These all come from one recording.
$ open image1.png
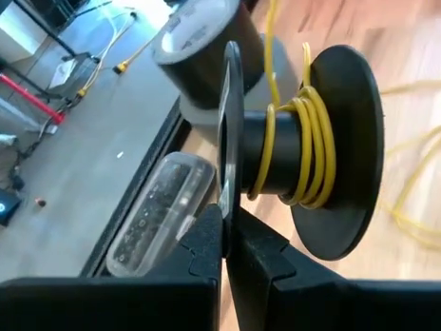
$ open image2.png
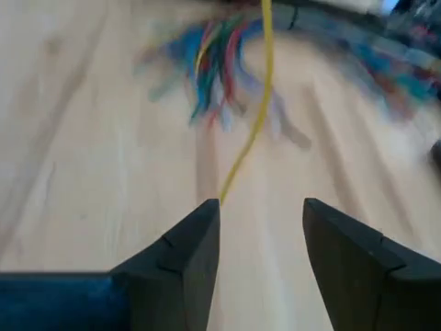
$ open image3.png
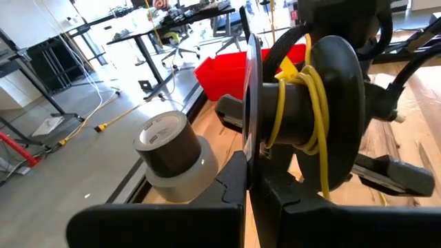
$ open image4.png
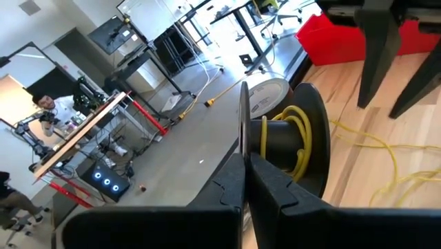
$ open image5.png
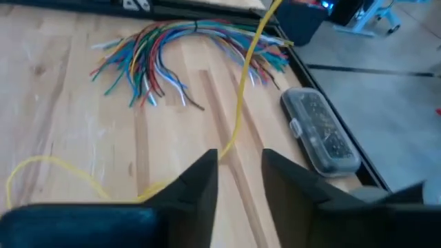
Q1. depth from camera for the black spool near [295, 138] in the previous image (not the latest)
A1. 11.7 centimeters.

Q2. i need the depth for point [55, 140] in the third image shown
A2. 270.6 centimeters.

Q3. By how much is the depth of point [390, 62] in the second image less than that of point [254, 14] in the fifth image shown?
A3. 15.8 centimeters.

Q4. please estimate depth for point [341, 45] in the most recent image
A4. 252.3 centimeters.

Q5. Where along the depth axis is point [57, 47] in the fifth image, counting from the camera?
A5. 33.0 centimeters.

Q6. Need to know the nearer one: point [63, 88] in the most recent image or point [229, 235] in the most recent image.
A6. Point [229, 235] in the most recent image.

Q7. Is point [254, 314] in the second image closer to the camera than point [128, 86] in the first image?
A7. Yes.

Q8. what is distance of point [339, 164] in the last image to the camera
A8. 30.1 centimeters.

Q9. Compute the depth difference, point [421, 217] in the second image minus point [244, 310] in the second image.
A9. 7.6 centimeters.

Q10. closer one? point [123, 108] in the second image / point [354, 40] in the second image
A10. Point [123, 108] in the second image.

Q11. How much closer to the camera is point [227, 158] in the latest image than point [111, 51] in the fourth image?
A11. 258.5 centimeters.

